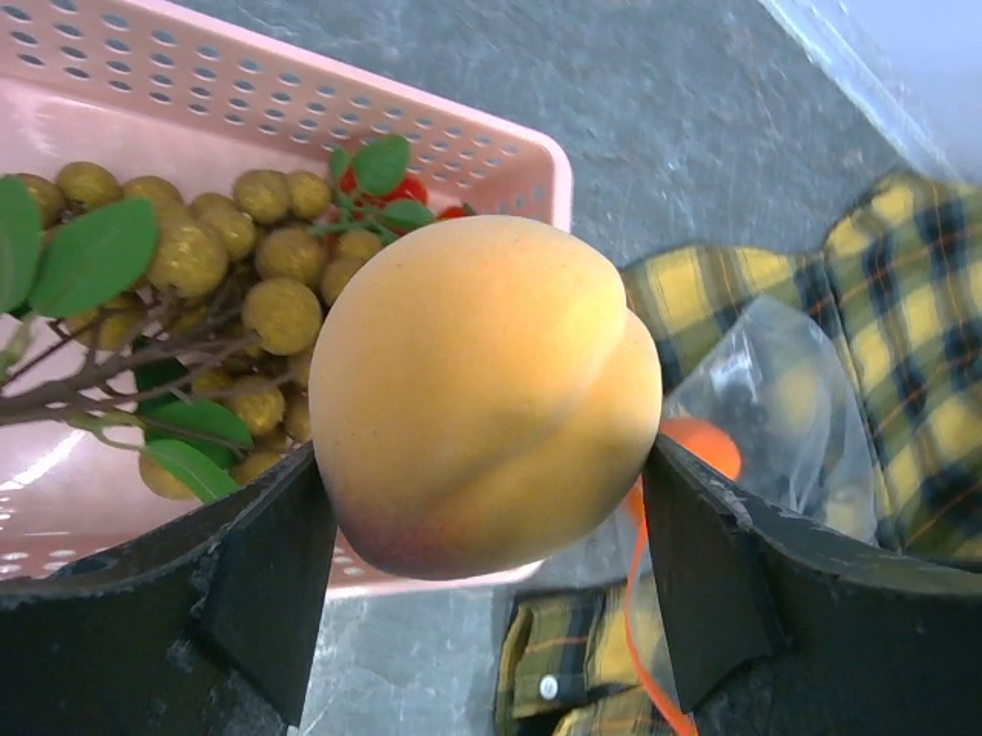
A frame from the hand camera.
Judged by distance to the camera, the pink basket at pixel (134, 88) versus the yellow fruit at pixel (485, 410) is farther.
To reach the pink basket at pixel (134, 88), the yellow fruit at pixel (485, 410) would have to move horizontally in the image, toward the left.
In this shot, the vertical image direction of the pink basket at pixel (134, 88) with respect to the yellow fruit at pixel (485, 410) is up.
